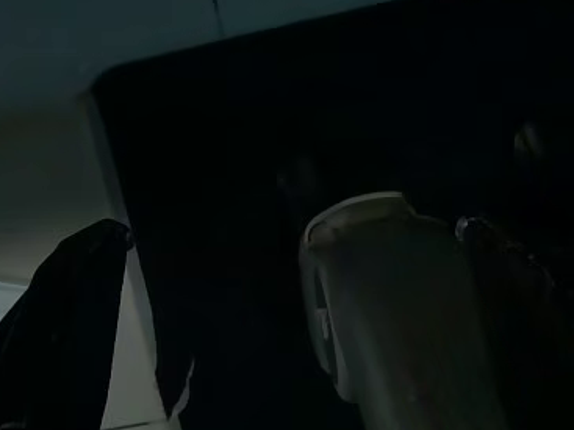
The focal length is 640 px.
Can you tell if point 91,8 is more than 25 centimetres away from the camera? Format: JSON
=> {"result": true}
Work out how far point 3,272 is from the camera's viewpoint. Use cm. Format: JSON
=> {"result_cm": 64.1}
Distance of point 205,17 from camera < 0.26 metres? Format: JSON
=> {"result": false}
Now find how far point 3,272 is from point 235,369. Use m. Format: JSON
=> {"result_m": 0.261}
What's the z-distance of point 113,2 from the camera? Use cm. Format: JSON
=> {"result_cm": 60.1}
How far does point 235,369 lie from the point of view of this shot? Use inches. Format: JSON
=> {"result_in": 26.8}
